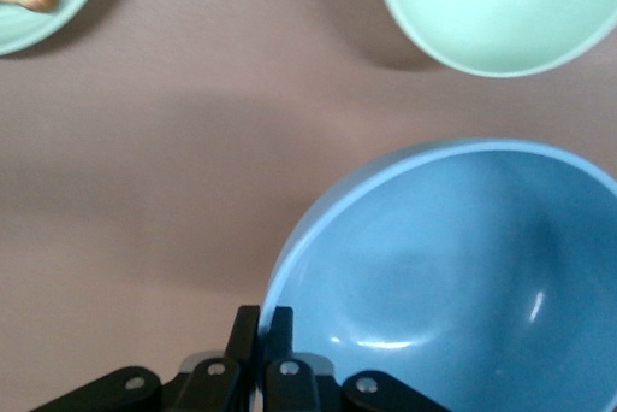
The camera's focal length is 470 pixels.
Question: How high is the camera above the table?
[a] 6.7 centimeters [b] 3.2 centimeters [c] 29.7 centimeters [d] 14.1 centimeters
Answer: c

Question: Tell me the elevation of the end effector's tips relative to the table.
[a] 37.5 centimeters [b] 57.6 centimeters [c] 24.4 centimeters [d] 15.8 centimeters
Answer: d

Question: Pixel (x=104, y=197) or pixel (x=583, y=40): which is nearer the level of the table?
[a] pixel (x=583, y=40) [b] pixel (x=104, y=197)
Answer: b

